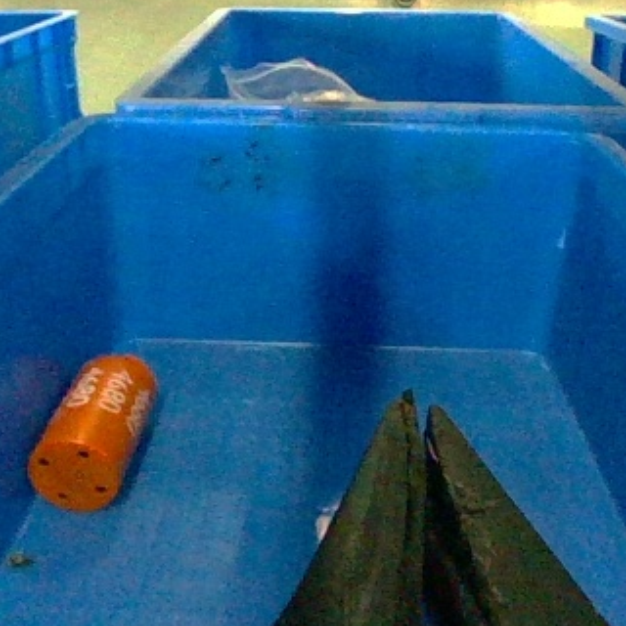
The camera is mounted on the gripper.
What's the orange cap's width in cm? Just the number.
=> 4.5
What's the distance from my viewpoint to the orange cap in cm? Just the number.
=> 38.1
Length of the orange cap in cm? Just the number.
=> 8.7
